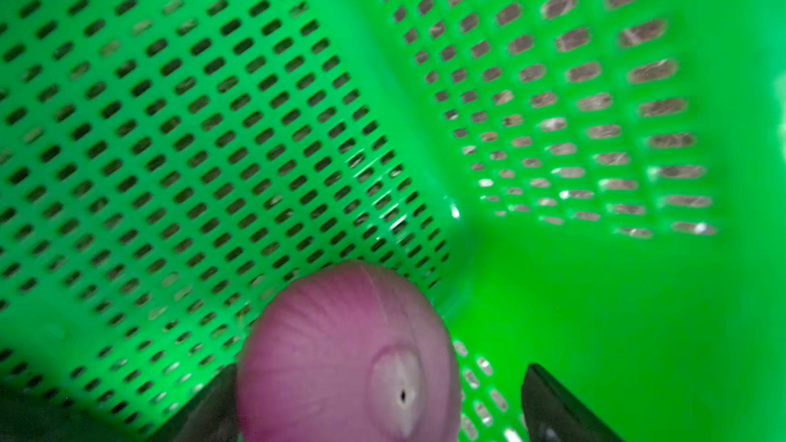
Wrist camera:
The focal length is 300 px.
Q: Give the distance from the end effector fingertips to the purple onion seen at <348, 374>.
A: 0.7 inches.
